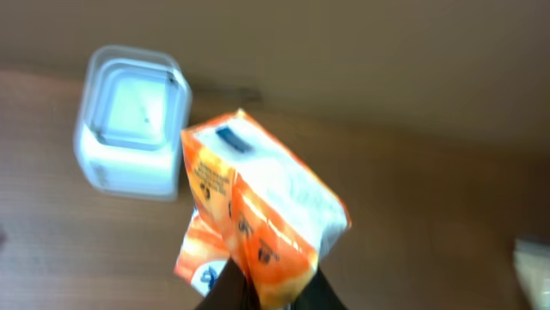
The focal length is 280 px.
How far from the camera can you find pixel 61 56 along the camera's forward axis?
34.7cm

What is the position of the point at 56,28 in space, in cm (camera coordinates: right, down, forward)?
(-24.7, -14.4, 31.6)

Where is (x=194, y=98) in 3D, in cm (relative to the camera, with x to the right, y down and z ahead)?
(-10.6, -7.6, 38.0)

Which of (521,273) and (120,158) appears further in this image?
(521,273)

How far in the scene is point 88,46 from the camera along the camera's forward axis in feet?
1.104

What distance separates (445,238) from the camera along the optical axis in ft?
1.198

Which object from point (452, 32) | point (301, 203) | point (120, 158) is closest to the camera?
point (301, 203)

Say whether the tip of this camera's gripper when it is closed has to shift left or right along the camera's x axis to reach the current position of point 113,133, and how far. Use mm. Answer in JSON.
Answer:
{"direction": "left", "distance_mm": 149}

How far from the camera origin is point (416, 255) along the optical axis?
0.345 meters

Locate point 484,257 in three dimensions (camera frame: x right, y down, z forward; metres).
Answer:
(0.280, 0.136, 0.365)

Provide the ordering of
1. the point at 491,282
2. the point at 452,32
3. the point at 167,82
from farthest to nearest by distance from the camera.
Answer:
the point at 491,282 → the point at 452,32 → the point at 167,82

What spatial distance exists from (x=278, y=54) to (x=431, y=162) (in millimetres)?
282

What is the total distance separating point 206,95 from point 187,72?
1.49 inches

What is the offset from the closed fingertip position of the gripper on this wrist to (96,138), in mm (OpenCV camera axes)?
(-163, -50, 163)

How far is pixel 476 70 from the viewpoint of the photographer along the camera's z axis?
13.93 inches

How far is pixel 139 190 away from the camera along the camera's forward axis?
0.988ft

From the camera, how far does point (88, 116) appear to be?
26.0 cm

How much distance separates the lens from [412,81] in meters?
0.374

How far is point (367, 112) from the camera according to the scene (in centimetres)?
43.1

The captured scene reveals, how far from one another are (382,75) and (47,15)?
0.401m

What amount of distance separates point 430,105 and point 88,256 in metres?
0.472

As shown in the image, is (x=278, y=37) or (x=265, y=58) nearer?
(x=278, y=37)

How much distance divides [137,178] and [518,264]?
489 millimetres

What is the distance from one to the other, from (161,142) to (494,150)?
52.5 centimetres

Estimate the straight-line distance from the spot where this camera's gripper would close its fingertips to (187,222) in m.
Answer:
0.229

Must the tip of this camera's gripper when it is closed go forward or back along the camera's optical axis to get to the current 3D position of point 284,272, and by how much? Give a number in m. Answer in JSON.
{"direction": "back", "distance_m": 0.030}

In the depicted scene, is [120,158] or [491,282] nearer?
[120,158]
